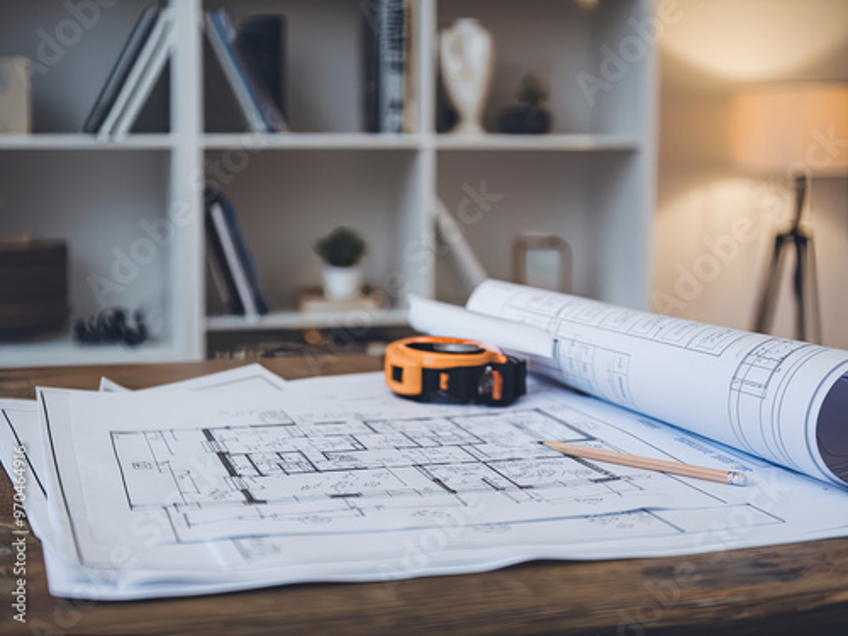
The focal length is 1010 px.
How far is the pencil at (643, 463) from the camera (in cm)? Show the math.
Edge pixels: (545, 446), (747, 480)
Physical span parallel to the image plane ≈ 13.8 cm
Span in pixels = √((747 − 545)² + (480 − 446)²) = 205 px
Depth = focal length × physical span ÷ span in pixels = 1010 × 13.8 ÷ 205 = 68.0 cm
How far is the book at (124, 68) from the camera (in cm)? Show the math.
Edge pixels: (155, 4), (88, 133)
Physical span parallel to the image plane ≈ 28.9 cm
Span in pixels = √((155 − 88)² + (133 − 4)²) = 145 px
Depth = focal length × physical span ÷ span in pixels = 1010 × 28.9 ÷ 145 = 201.3 cm
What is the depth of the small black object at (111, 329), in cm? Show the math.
Edge pixels: (73, 326), (148, 329)
Physical span parallel to the image plane ≈ 16.0 cm
Span in pixels = √((148 − 73)² + (329 − 326)²) = 75 px
Depth = focal length × physical span ÷ span in pixels = 1010 × 16.0 ÷ 75 = 215.5 cm
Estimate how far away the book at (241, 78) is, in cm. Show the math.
Edge pixels: (213, 10), (271, 133)
Physical span parallel to the image plane ≈ 28.1 cm
Span in pixels = √((271 − 213)² + (133 − 10)²) = 136 px
Depth = focal length × physical span ÷ span in pixels = 1010 × 28.1 ÷ 136 = 208.7 cm
